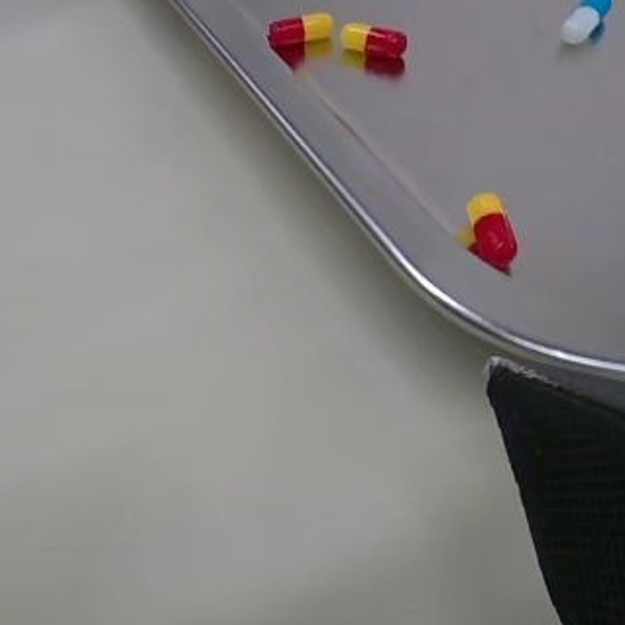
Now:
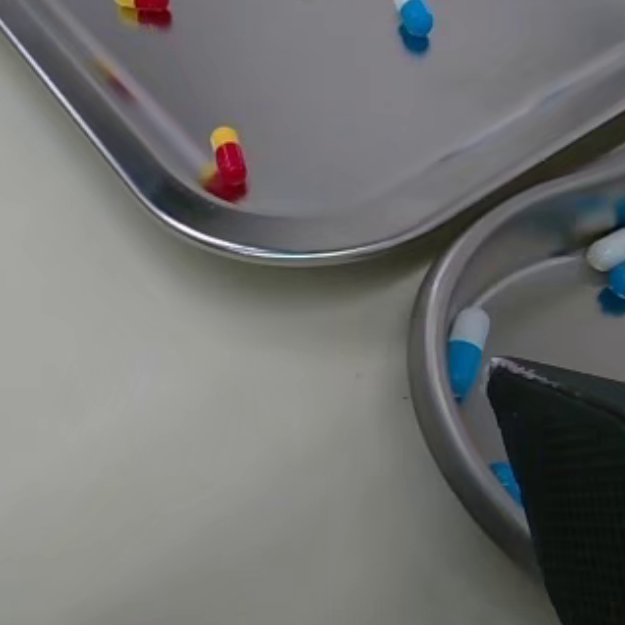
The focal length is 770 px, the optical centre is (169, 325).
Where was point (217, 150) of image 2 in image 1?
[476, 222]
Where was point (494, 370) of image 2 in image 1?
on the gripper
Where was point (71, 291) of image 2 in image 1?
[281, 376]
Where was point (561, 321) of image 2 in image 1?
out of view
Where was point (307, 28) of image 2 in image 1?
[579, 92]
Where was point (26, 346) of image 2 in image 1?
[220, 439]
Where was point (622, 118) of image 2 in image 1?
out of view
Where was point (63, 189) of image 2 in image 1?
[273, 248]
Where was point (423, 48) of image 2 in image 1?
out of view
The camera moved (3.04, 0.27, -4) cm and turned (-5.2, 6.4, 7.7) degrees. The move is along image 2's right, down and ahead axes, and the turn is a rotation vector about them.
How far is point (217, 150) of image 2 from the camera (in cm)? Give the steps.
In image 1: (476, 222)
Lens distortion: small
Without the rotation = (476, 222) rotated by (5.2, -6.4, -7.7) degrees = (364, 121)
Shift in x = 364 - 217 = 147 px
Pixels from centre = 364 - 169 = 195 px
Depth = (focal length * move right - pixels from centre * move ahead) / shift = (770 * 3.04 - 195 * (-4)) / 147 = (2340.8 - (-780)) / 147 = 3120.8 / 147 = 21.2 cm
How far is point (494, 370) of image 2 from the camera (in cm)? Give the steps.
In image 1: it moves with the camera, so can't triangulate
Depth ≈ 10.1 cm
